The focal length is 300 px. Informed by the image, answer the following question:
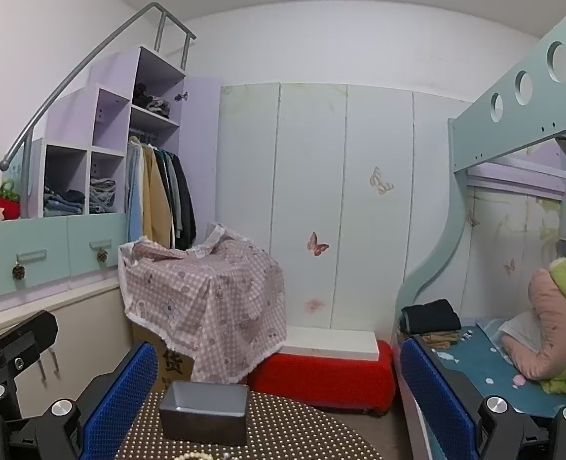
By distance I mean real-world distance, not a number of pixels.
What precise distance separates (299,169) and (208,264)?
2.653 feet

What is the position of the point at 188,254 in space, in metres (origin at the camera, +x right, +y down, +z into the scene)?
(-0.502, 0.125, 1.573)

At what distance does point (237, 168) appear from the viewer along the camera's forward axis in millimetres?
1840

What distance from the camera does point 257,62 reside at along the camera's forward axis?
5.890 ft

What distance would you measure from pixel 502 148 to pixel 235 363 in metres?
1.396

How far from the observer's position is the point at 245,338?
1321 millimetres

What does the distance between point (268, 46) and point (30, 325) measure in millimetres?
2104

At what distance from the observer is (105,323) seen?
1.070 meters

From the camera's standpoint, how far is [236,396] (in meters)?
0.458

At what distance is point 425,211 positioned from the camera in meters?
1.632

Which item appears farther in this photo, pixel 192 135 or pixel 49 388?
pixel 192 135

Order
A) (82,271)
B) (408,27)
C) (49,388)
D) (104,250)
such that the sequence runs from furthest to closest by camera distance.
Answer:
(408,27)
(104,250)
(82,271)
(49,388)

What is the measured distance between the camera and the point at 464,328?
5.132 feet

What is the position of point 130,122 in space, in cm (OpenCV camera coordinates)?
(-85.2, -62.8, 150.6)

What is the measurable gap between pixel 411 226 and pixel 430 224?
0.116 m

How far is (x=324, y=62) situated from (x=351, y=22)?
0.384m

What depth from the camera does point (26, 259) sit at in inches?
30.93

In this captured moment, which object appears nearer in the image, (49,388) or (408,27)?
(49,388)

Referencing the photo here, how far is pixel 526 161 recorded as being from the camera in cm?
140.1

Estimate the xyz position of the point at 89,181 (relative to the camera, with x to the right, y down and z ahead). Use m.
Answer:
(-0.823, -0.225, 1.108)

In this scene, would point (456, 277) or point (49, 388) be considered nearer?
point (49, 388)

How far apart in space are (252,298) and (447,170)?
4.313 feet

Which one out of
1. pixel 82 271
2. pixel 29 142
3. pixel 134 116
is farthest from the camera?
pixel 134 116
